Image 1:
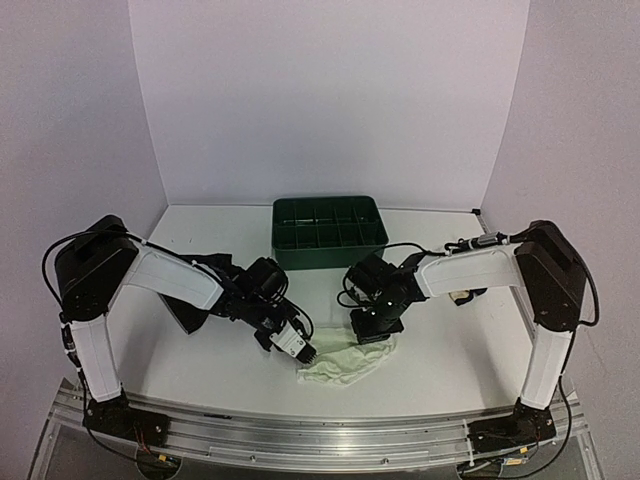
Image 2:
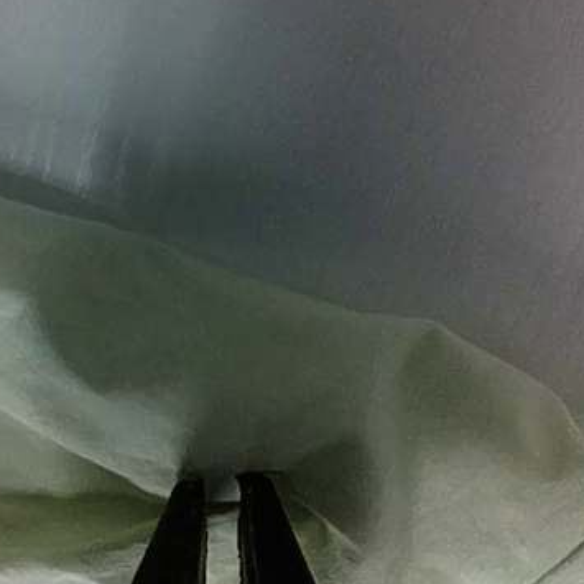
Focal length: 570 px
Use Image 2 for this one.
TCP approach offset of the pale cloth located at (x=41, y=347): 1.0 centimetres
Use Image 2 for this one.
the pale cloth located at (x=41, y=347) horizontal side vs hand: left
